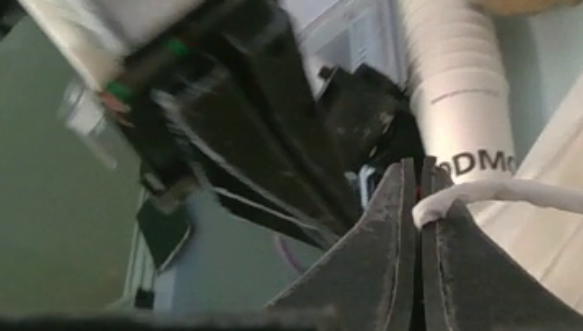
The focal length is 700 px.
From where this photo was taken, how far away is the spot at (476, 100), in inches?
22.3 inches
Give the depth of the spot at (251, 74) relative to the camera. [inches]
9.4 inches
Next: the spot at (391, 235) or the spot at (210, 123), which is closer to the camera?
the spot at (391, 235)
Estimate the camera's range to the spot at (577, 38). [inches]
23.0 inches
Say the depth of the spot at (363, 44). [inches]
32.8 inches
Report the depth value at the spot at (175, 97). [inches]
8.9 inches
